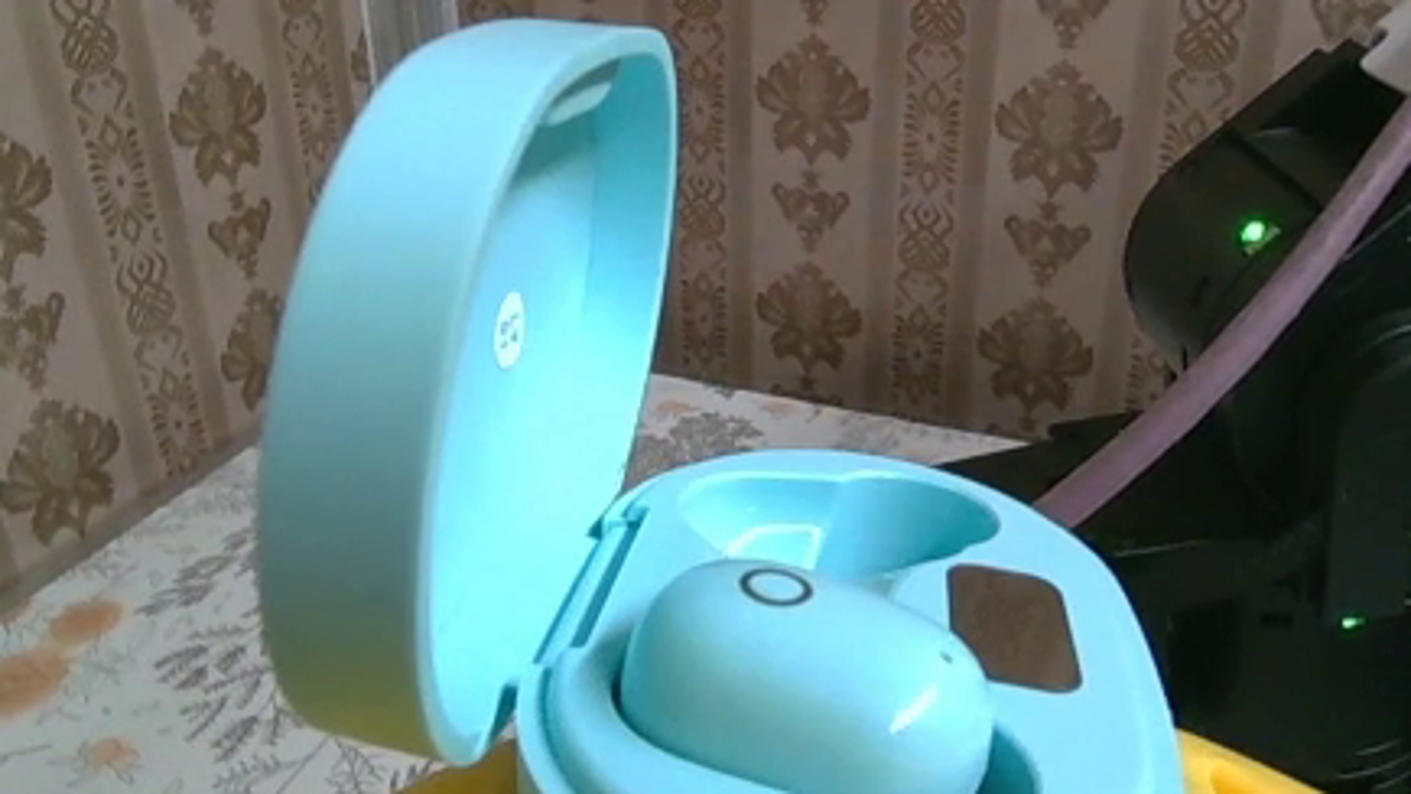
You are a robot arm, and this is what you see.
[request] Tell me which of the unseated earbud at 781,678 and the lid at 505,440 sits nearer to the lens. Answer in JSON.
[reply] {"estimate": "unseated earbud"}
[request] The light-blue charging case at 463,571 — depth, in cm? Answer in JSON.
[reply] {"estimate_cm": 7.9}
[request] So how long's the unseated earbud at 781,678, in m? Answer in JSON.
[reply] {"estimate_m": 0.020}
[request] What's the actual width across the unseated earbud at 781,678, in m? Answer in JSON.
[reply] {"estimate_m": 0.012}
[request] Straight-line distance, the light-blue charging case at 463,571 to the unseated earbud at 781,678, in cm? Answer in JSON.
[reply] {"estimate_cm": 2.5}
